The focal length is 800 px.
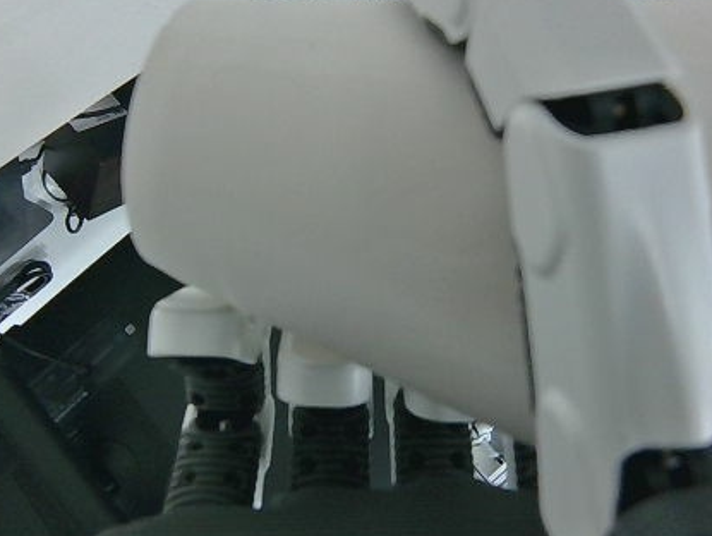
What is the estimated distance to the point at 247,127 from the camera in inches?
4.19

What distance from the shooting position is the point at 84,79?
53.4cm

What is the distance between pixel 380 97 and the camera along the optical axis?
3.98 inches

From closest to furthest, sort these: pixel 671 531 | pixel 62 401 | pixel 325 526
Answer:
pixel 671 531
pixel 325 526
pixel 62 401

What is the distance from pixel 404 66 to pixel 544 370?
44 mm

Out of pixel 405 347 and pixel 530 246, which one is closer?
pixel 530 246

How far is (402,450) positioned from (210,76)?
91mm

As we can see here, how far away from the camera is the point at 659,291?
0.07 metres

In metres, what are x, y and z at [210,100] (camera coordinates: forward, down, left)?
(0.109, -0.023, 0.020)

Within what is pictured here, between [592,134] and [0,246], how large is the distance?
0.73 meters

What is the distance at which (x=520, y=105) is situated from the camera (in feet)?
0.25

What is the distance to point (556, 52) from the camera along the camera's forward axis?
76mm

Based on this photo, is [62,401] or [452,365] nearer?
[452,365]

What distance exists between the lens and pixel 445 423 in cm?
16.6

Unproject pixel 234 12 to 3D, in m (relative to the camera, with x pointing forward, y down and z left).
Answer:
(0.117, -0.038, 0.018)

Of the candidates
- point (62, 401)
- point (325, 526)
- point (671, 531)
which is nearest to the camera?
point (671, 531)

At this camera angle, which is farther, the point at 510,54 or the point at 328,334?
the point at 328,334

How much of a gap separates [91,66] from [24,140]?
0.07 meters

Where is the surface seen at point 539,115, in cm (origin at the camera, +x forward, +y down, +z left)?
(7.3, -1.4, -1.7)

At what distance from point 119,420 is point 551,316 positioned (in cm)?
64.2

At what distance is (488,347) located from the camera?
0.10 m

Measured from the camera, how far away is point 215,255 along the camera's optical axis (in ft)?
0.37

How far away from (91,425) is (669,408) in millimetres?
660
